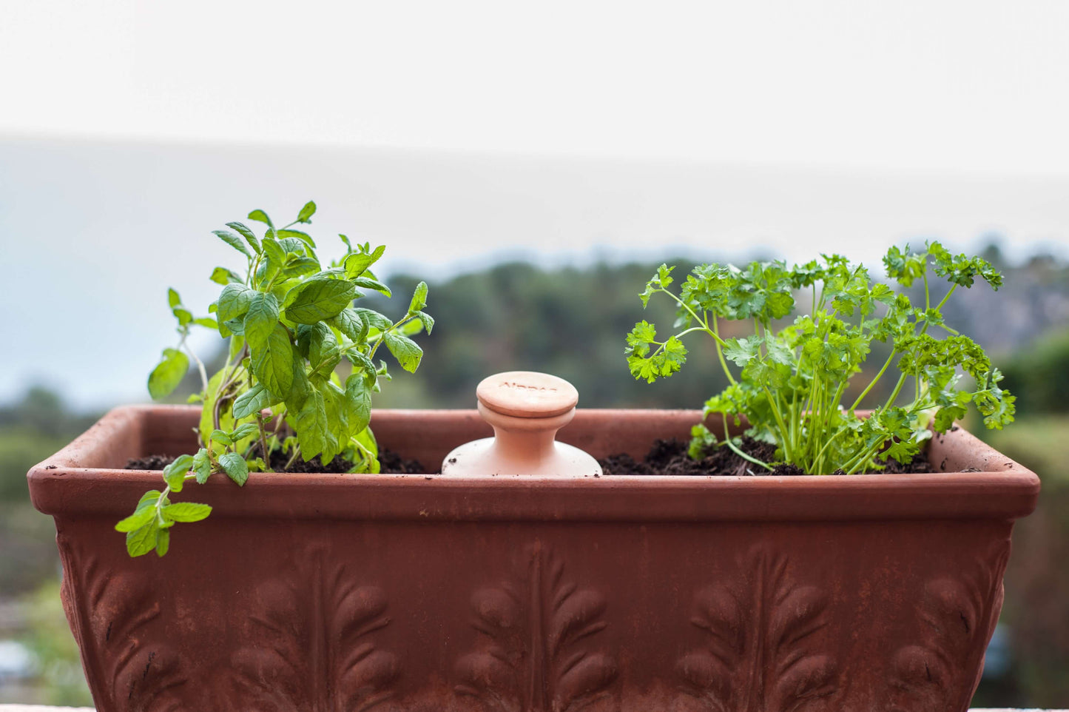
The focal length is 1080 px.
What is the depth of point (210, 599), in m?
0.534
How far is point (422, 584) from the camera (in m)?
0.530
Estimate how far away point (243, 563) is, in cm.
53.0
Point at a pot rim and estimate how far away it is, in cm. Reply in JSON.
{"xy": [543, 495], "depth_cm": 51.5}
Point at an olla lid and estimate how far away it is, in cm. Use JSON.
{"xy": [527, 394], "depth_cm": 58.3}
